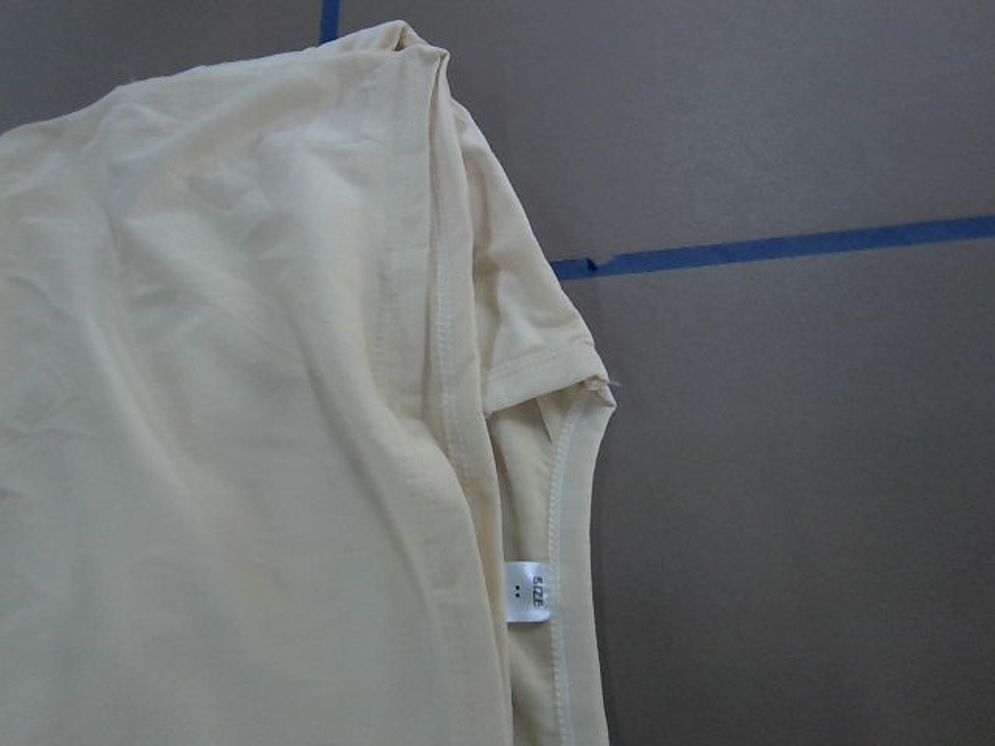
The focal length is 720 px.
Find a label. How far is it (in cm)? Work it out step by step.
Pixel: (526, 578)
Edge pixels: (528, 561), (528, 622)
Span in pixels = 622 - 561 = 61 px
Real span ≈ 2.1 cm
Distance from the camera = focal length · real span / span in pixels = 720 · 2.1 / 61 = 24.8 cm
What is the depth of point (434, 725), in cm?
24.5
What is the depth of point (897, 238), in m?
0.295
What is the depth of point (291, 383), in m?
0.307
